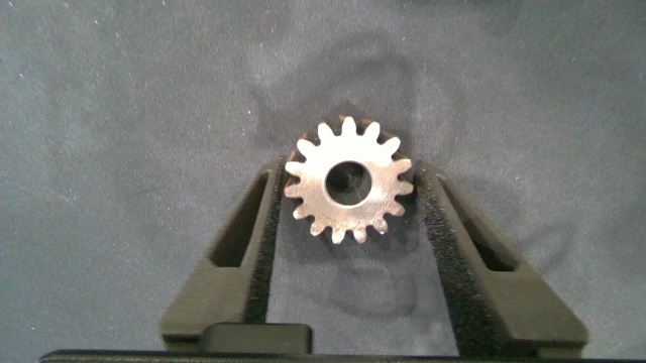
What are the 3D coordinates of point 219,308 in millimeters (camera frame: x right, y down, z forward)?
(-21, 26, 66)

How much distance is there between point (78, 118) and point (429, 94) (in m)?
0.132

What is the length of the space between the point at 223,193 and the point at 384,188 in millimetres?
63

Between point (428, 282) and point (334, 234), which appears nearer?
point (334, 234)

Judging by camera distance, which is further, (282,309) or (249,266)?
(282,309)

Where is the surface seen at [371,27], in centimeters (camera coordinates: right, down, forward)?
(1.8, -5.5, 11.6)

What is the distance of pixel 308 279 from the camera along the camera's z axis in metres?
0.141

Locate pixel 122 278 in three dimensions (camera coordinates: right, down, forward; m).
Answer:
(-0.085, 0.042, 0.138)

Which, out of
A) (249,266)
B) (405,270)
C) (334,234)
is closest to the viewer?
(249,266)

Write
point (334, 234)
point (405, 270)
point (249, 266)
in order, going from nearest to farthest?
point (249, 266) < point (334, 234) < point (405, 270)

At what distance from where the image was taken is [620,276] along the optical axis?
0.473 feet

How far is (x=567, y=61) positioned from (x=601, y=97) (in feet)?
0.066

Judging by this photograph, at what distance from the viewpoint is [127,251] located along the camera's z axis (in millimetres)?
135

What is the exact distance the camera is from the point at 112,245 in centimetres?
13.4

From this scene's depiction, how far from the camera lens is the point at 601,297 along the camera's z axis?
147mm

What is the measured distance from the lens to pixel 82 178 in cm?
12.7

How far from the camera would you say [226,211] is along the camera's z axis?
5.20 inches

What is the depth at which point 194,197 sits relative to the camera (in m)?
0.130

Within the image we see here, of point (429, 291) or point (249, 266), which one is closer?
point (249, 266)

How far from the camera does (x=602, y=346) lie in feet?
0.504

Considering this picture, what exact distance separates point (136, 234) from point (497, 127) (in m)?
0.150

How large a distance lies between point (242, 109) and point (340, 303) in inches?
3.61
